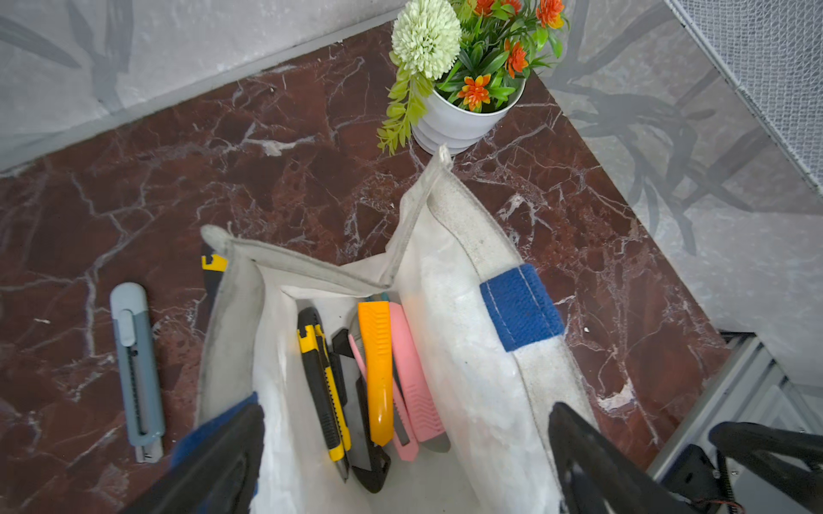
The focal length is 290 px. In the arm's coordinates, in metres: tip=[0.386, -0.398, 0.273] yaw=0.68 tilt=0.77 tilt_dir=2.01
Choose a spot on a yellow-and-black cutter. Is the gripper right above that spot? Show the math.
Yellow-and-black cutter: at (310, 330)
Going straight down, the gripper lands at: (361, 364)
Gap right in the image ≈ -0.055 m
Gap up in the image ≈ 0.032 m
Image right, in the arm's axes = (cos(yaw), sin(yaw)) = (cos(0.68), sin(0.68)) = (0.778, 0.629)
Image up, in the arm's axes = (-sin(yaw), cos(yaw)) = (-0.629, 0.778)
Move = gap right × image right + gap up × image up = -0.055 × (0.778, 0.629) + 0.032 × (-0.629, 0.778) = (-0.063, -0.010) m
Goal = tip + move = (0.386, -0.398) + (-0.063, -0.010) = (0.323, -0.408) m
Distance to move = √((-0.063)² + (-0.010)²) = 0.064 m
Lined up (within 0.02 m)? 0.064 ≥ 0.02, so no
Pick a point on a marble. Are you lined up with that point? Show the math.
Marble: at (261, 159)
Going straight down, the gripper lands at: (361, 364)
Gap right in the image ≈ -0.133 m
Gap up in the image ≈ 0.230 m
Image right, in the arm's axes = (cos(yaw), sin(yaw)) = (cos(0.68), sin(0.68)) = (0.778, 0.629)
Image up, in the arm's axes = (-sin(yaw), cos(yaw)) = (-0.629, 0.778)
Move = gap right × image right + gap up × image up = -0.133 × (0.778, 0.629) + 0.230 × (-0.629, 0.778) = (-0.248, 0.095) m
Goal = tip + move = (0.386, -0.398) + (-0.248, 0.095) = (0.138, -0.303) m
Distance to move = √((-0.248)² + 0.095²) = 0.266 m
Lined up (within 0.02 m)? 0.266 ≥ 0.02, so no
